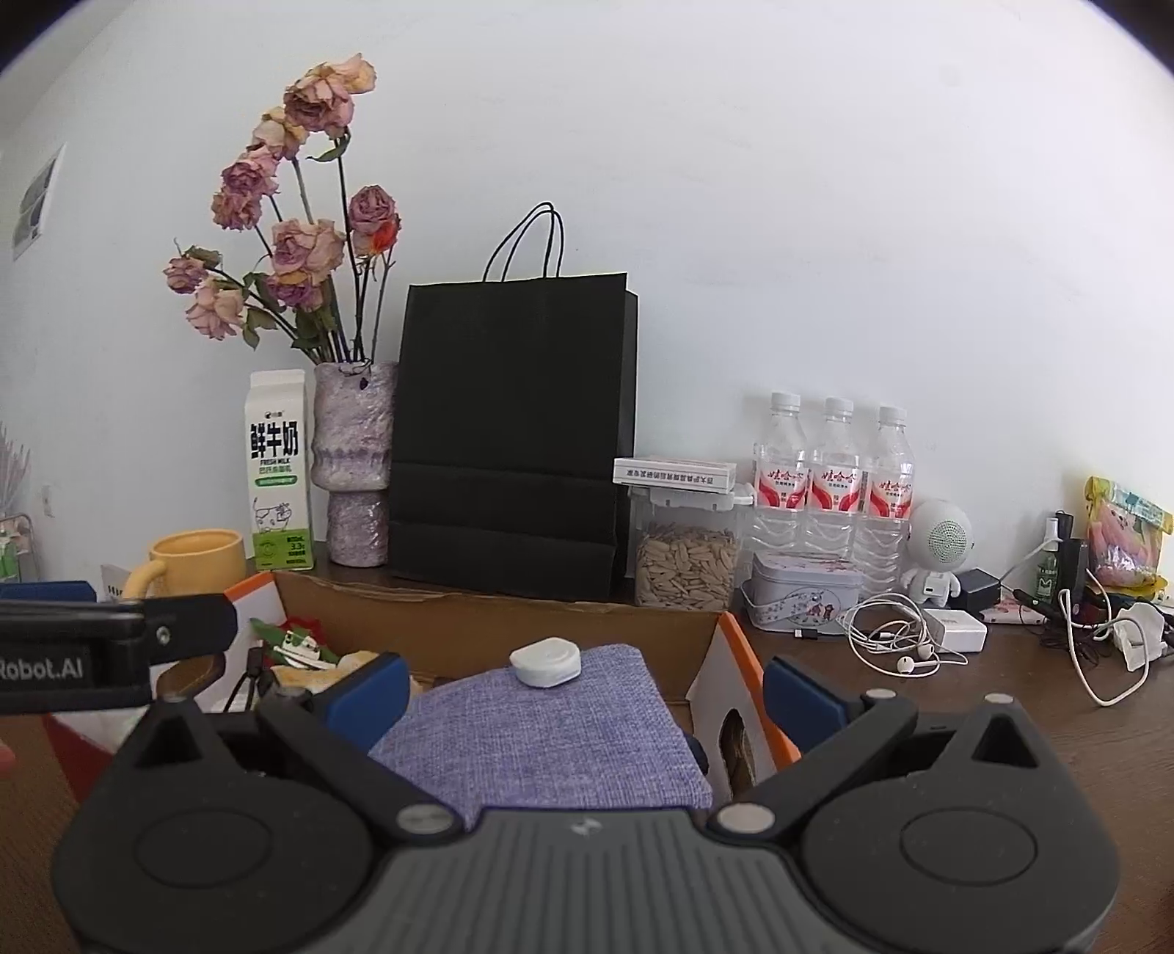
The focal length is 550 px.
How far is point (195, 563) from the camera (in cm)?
36.5
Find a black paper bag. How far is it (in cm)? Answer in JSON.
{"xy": [507, 441], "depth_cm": 54.0}
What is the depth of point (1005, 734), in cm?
6.5
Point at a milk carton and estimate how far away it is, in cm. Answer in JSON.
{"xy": [277, 470], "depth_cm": 54.5}
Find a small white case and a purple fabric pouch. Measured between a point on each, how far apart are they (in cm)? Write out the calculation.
Small white case: pixel (545, 663), depth ≈ 21.6 cm
Purple fabric pouch: pixel (544, 727), depth ≈ 18.9 cm
Gap across the image ≈ 1.8 cm
Depth gap = 21.6 - 18.9 = 2.7 cm
Straight-line distance = √(gap across the image² + depth gap²) = √(1.8² + 2.7²) = 3.2 cm
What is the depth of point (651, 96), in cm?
52.6
